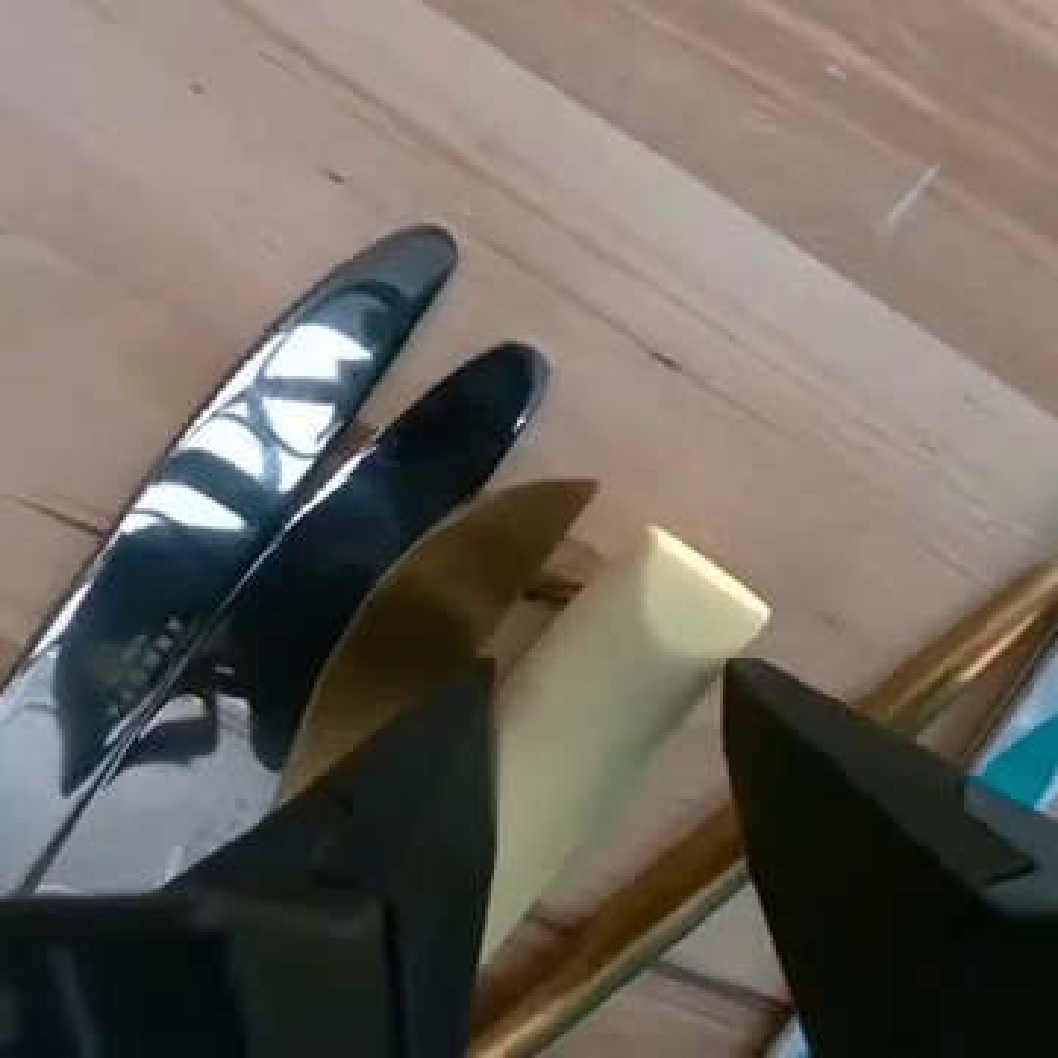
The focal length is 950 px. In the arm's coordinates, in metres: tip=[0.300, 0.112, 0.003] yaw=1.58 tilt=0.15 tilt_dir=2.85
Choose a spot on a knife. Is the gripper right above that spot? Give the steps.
Knife: at (136, 615)
Spot straight below the gripper: (627, 688)
Offset right in the image ≈ -0.058 m
Offset up in the image ≈ 0.007 m
Image right, in the arm's axes = (cos(yaw), sin(yaw)) = (cos(1.58), sin(1.58)) = (-0.009, 1.000)
Image up, in the arm's axes = (-sin(yaw), cos(yaw)) = (-1.000, -0.009)
Move = offset right · image right + offset up · image up = -0.058 · (-0.009, 1.000) + 0.007 · (-1.000, -0.009) = (-0.006, -0.058) m
Goal = tip + move = (0.300, 0.112) + (-0.006, -0.058) = (0.294, 0.054) m
Length of the move = √((-0.006)² + (-0.058)²) = 0.058 m
Lined up (within 0.02 m)? 0.058 ≥ 0.02, so no
